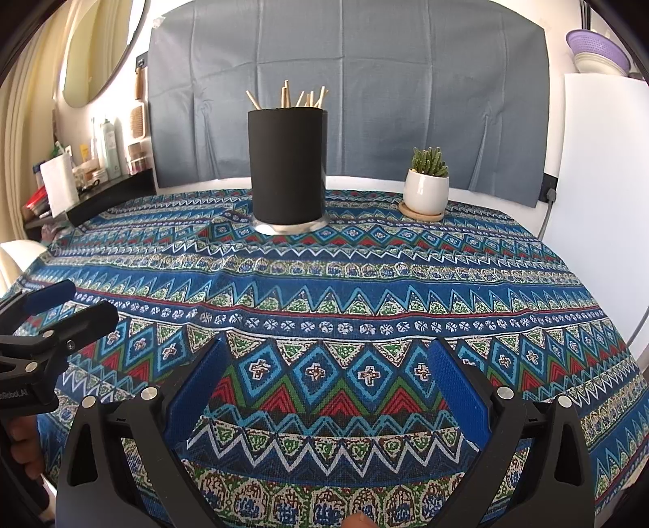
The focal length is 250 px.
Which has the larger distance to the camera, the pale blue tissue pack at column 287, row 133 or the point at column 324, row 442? There isn't a pale blue tissue pack in this view.
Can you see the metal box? No
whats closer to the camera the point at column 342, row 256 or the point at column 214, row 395 In this photo, of the point at column 342, row 256 and the point at column 214, row 395, the one closer to the camera is the point at column 214, row 395.
